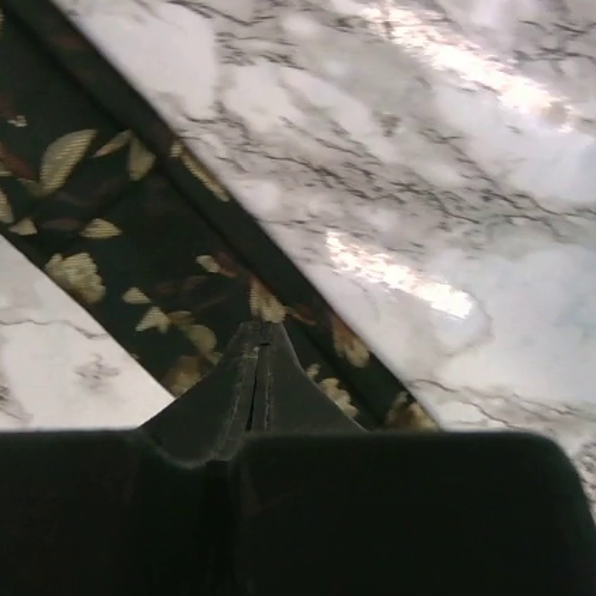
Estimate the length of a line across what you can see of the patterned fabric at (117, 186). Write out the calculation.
Physical size ~ 6.4 cm
Edge pixels: (36, 265), (172, 134)
Size in pixels = sqrt((172 - 36)**2 + (265 - 134)**2) = 189 px
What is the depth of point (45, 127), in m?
0.162
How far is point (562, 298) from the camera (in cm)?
20.1
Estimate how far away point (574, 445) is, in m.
0.231
